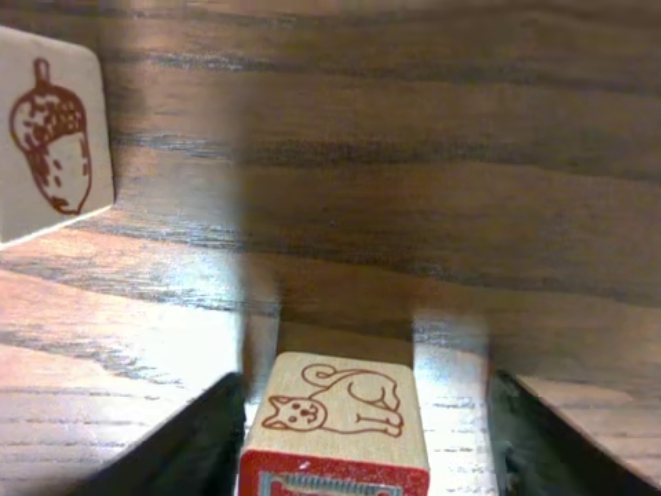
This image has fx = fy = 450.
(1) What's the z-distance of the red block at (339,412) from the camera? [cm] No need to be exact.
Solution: 8 centimeters from the camera.
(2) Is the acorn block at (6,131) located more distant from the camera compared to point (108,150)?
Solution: No.
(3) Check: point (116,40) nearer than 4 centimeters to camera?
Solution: No.
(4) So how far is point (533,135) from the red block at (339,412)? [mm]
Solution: Straight line: 62 millimeters.
